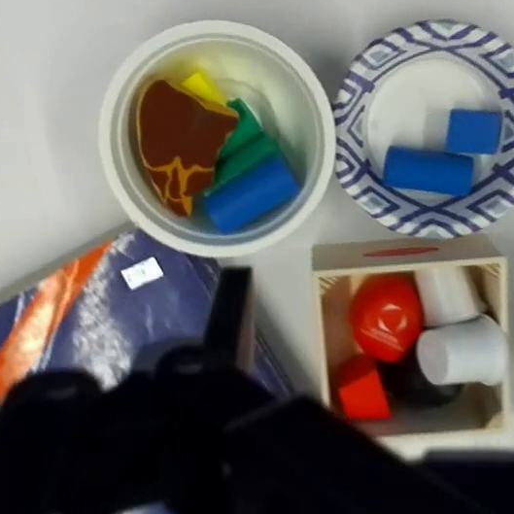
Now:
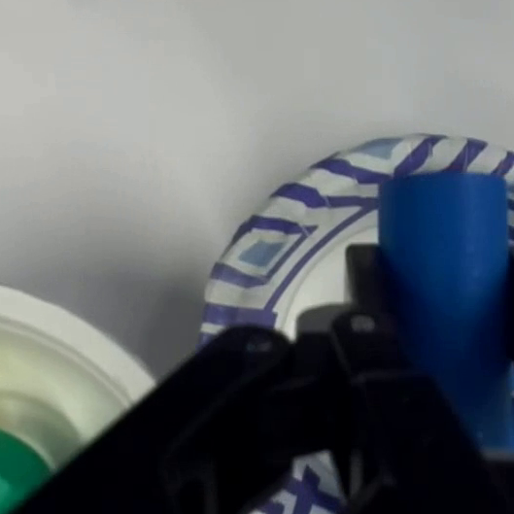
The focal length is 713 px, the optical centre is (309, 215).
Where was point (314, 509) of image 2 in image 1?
[364, 176]
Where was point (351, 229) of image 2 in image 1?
[422, 56]
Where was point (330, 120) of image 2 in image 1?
[429, 0]
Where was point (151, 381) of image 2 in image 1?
[322, 94]
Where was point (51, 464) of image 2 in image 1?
[256, 122]
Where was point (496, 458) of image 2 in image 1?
on the gripper
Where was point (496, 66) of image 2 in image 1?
out of view
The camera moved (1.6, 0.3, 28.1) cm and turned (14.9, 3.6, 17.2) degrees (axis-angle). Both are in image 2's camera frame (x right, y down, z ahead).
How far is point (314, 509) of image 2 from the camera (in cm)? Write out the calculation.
Match in image 1: (364, 176)
Lens distortion: small
With the camera's turn undone = (364, 176) rotated by (-14.9, -3.6, -17.2) degrees = (334, 352)
Shift in y = 352 - 509 = -157 px
Pixels from centre = 352 - 215 = 137 px
Depth = (focal length × move down - pixels from centre × move ahead) / shift = (713 × 0.3 - 137 × 28.1) / (-157) = (213.9 - 3849.7) / (-157) = -3635.8 / (-157) = 23.2 cm
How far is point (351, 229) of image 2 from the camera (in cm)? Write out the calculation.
Match in image 1: (422, 56)
Lens distortion: small
With the camera's turn undone = (422, 56) rotated by (-14.9, -3.6, -17.2) degrees = (351, 223)
Shift in y = 223 - 229 = -6 px, too small to triangulate
Estimated depth ≈ 25.8 cm
